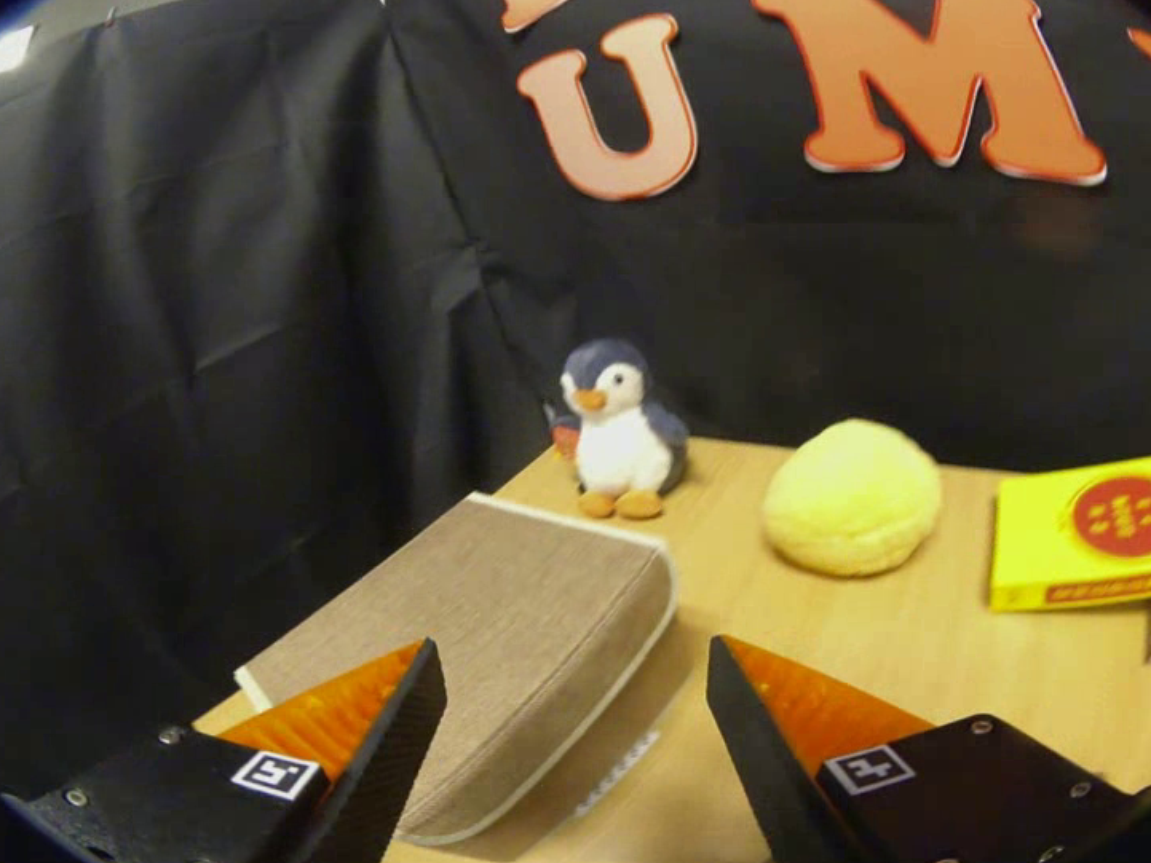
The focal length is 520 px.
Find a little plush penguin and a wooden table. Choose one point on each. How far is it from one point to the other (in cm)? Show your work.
Little plush penguin: at (620, 431), depth ≈ 64.7 cm
Wooden table: at (984, 670), depth ≈ 29.0 cm
Offset in the image plane ≈ 36.1 cm
Depth offset = 64.7 - 29.0 = 35.7 cm
Distance = √(offset in the image plane² + depth offset²) = √(36.1² + 35.7²) = 50.8 cm
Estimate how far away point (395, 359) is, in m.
1.03
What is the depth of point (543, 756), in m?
0.26
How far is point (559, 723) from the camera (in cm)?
26.5
